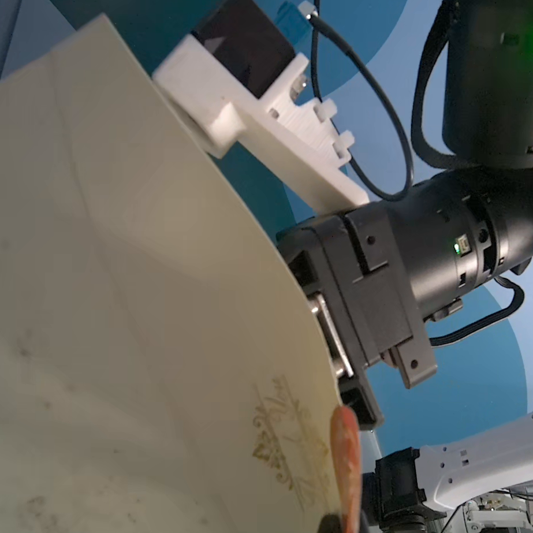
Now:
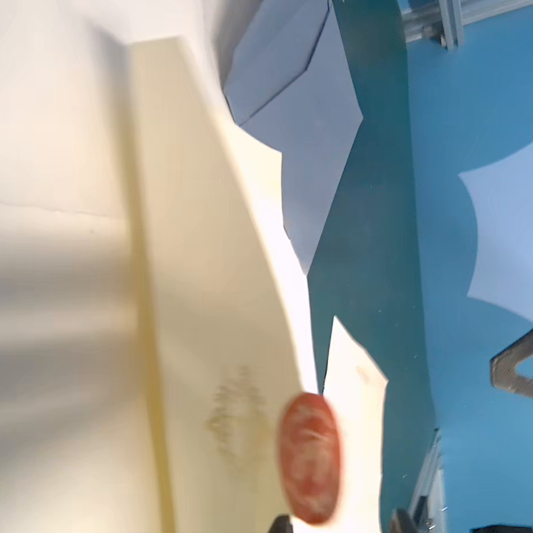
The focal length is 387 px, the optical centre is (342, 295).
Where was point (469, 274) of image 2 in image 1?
hidden
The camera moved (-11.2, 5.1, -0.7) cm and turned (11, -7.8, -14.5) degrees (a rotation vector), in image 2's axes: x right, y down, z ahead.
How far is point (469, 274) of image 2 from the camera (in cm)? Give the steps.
In image 1: hidden, so can't triangulate
Estimated depth ≈ 69.9 cm
